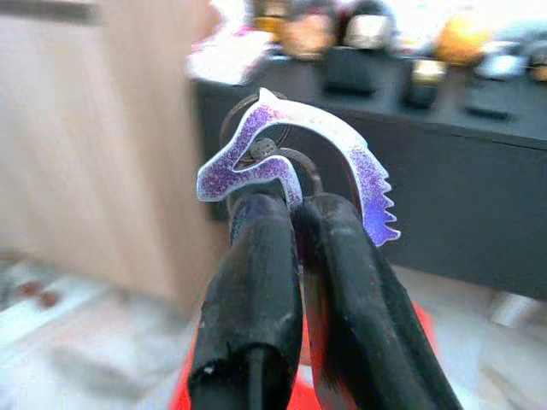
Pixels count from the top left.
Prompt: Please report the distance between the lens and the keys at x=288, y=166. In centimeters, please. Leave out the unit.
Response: 9.5

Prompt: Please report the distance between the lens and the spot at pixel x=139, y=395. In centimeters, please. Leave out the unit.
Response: 74.5

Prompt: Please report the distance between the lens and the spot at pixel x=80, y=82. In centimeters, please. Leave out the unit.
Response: 48.1

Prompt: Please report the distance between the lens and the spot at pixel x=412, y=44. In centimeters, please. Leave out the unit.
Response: 73.5

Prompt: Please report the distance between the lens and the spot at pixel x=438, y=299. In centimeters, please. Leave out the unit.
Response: 93.3

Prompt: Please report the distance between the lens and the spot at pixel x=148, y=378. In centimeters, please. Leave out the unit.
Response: 76.9

